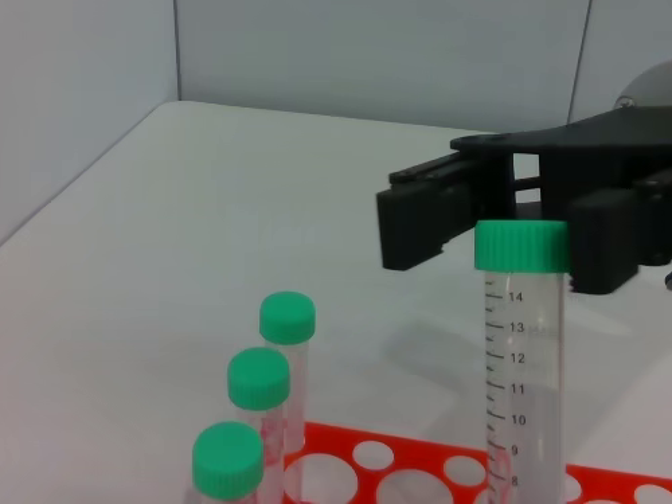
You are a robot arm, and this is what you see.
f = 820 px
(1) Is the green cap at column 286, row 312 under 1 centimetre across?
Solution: No.
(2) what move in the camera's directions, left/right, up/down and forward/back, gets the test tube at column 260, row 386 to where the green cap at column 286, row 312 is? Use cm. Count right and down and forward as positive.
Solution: (0.7, -1.8, 3.6)
